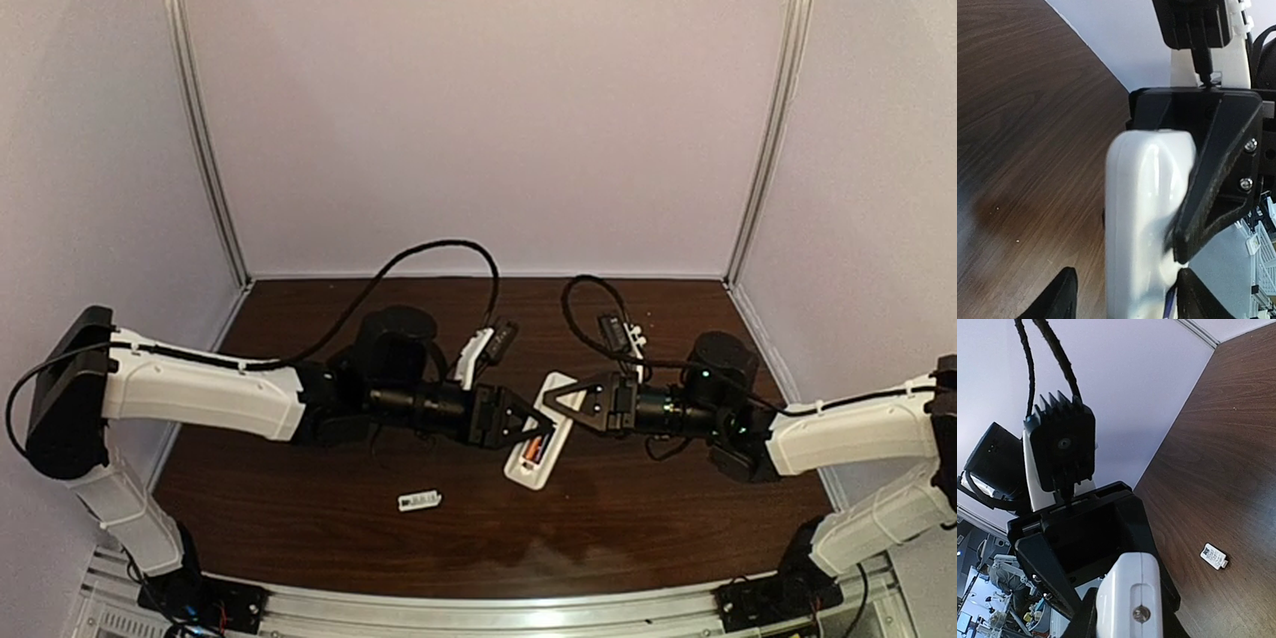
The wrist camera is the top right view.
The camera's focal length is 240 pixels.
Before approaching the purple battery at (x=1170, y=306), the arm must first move 1.8cm to the right and 0.2cm down.
